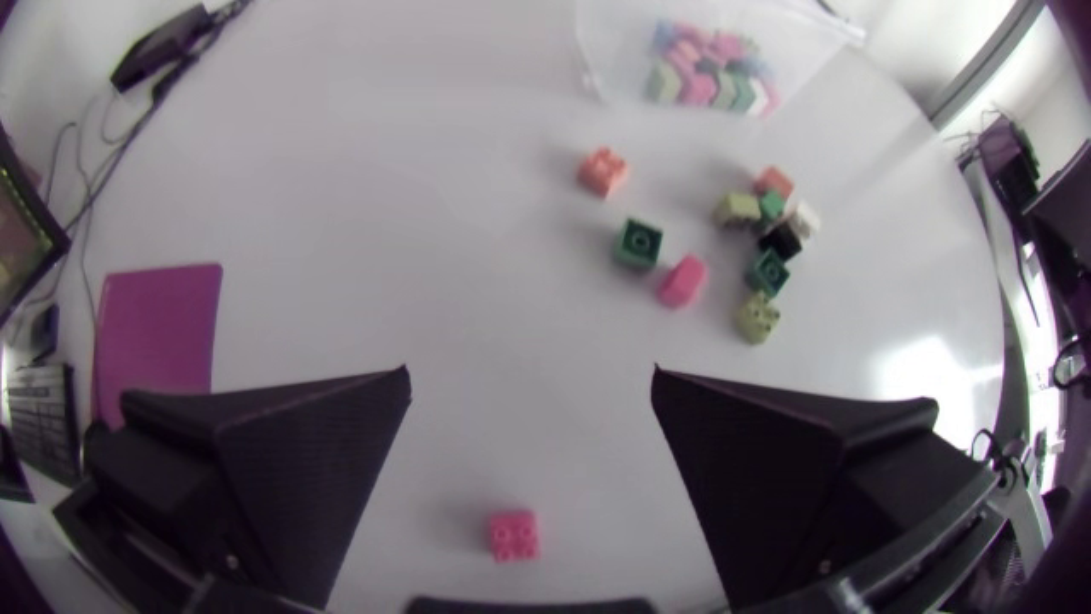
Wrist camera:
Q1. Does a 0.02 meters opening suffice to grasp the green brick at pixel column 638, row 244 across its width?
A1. No

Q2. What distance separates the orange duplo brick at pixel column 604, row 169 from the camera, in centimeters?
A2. 30.7

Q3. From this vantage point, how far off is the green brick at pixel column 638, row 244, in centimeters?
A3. 29.2

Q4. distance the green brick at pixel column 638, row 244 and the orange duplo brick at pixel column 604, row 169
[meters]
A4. 0.069

